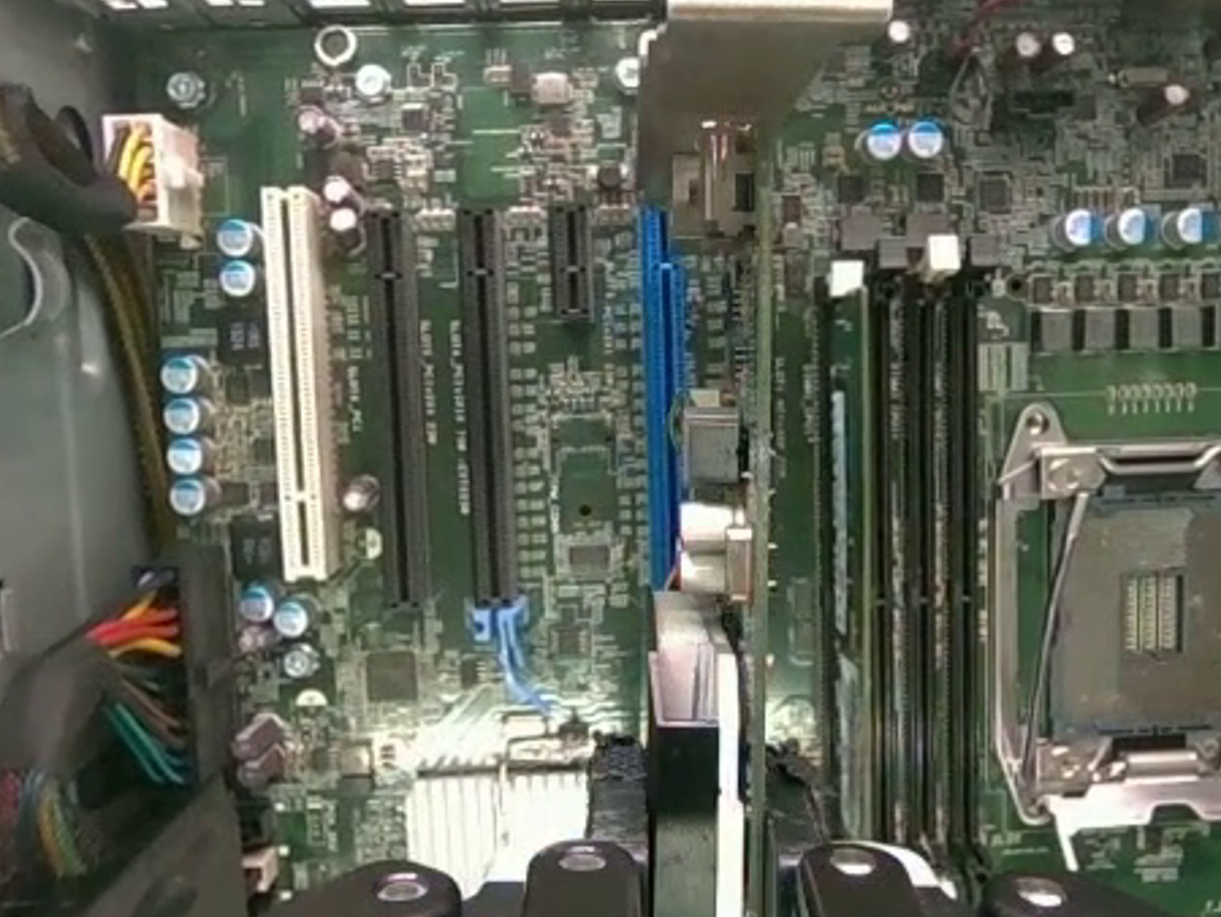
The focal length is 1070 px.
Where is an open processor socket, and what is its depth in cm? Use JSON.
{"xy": [1151, 598], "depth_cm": 25.6}
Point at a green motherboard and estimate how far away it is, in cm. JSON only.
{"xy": [541, 486], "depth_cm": 24.9}
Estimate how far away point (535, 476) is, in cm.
24.9
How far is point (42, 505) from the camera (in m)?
0.207
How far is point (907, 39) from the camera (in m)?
0.234
